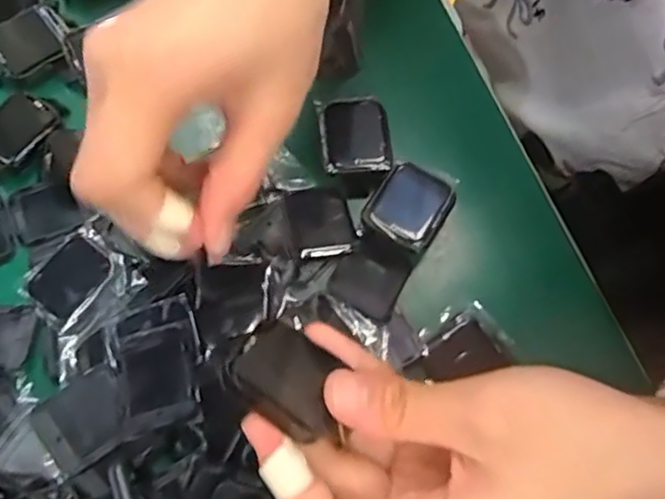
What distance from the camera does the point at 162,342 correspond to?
26.5cm

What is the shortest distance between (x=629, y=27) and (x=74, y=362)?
0.274 meters

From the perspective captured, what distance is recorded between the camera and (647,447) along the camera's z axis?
0.614 feet

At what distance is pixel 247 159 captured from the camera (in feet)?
0.690

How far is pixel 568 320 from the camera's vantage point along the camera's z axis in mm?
319

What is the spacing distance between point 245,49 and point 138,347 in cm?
14.3

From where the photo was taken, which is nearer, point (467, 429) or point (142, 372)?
point (467, 429)

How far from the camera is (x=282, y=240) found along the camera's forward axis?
0.958 feet

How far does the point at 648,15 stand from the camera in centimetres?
22.9

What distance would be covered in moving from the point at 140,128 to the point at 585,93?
208 mm

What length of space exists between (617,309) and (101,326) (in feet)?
0.770

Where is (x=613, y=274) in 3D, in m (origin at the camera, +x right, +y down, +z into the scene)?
(0.132, 0.012, 0.286)

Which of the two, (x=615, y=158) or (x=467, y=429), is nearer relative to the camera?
(x=467, y=429)

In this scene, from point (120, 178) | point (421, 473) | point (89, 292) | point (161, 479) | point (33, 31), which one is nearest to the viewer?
point (120, 178)

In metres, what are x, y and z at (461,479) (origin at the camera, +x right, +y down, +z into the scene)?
(0.039, 0.070, 0.185)

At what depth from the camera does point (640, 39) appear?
0.776ft

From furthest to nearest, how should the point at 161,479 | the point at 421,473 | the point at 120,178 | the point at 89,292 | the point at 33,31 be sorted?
the point at 33,31, the point at 89,292, the point at 161,479, the point at 421,473, the point at 120,178

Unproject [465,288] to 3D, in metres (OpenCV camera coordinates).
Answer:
(0.074, 0.021, 0.338)

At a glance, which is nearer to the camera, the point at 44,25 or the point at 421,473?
the point at 421,473

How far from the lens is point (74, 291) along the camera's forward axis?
0.943 feet

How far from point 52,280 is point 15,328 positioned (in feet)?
0.088

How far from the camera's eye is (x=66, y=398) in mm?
262
